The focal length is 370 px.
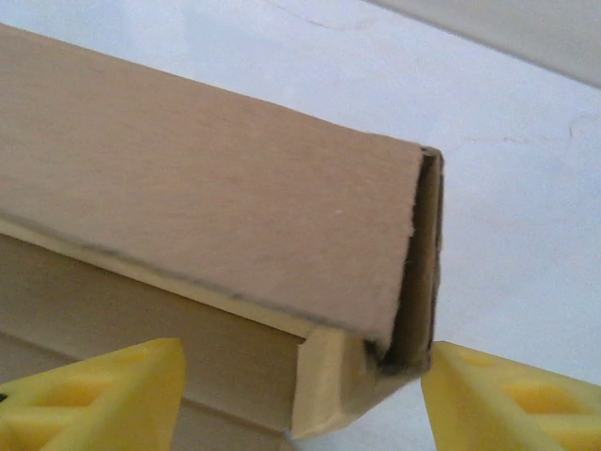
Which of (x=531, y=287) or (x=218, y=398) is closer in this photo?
(x=218, y=398)

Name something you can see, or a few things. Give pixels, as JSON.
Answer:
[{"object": "paper box", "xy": [208, 188]}]

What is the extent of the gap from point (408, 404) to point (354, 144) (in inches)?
7.02

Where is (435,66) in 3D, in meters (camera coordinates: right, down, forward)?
(0.130, -0.152, 0.350)

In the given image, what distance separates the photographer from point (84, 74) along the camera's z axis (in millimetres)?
80

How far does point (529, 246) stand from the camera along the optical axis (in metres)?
0.26

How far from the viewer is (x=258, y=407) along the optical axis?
0.19 meters

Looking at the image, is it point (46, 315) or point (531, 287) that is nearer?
point (46, 315)

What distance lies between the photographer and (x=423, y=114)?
0.32 m

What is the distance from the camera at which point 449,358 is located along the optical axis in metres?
0.08

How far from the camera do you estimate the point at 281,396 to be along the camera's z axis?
7.78 inches

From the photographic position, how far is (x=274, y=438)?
18.8cm

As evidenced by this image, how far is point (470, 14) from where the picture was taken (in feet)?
1.27

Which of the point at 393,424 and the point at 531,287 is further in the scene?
the point at 531,287

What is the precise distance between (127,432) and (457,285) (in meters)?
0.22

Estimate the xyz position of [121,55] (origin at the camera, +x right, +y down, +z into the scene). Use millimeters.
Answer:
(-152, -146, 314)

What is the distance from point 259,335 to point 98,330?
90 millimetres

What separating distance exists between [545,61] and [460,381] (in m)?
0.43
